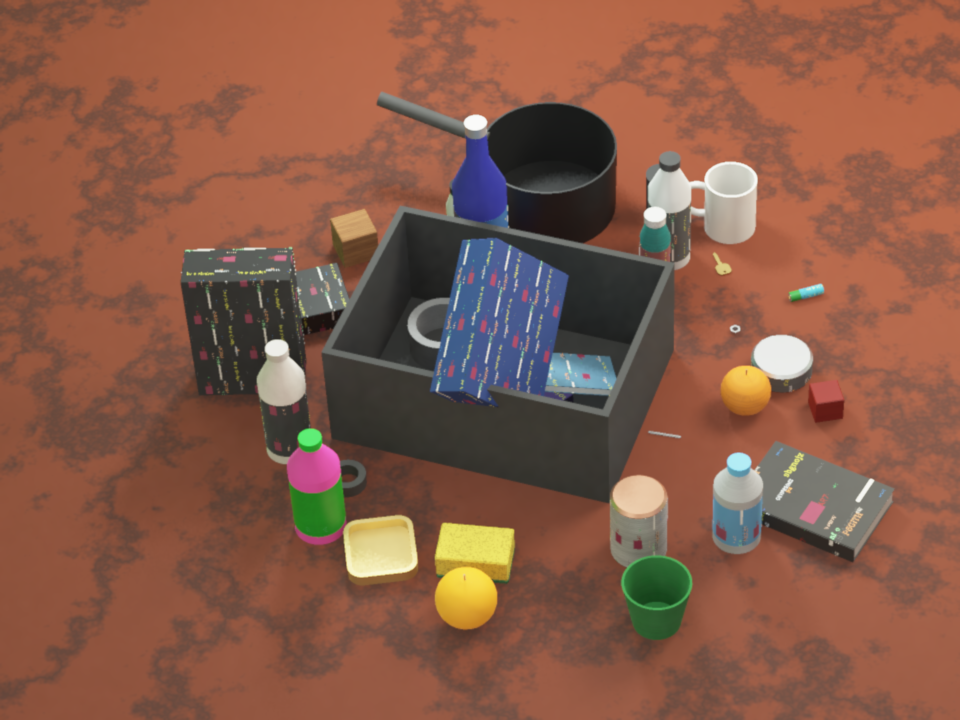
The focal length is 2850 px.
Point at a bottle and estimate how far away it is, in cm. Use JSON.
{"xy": [316, 490], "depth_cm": 369.7}
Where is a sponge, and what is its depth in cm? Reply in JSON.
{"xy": [475, 550], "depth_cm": 370.2}
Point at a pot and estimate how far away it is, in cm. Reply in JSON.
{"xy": [544, 165], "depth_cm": 427.2}
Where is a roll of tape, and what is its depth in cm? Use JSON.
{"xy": [355, 471], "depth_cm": 384.9}
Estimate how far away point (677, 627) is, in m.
3.635
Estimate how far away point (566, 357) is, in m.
3.949
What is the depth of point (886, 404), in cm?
390.7
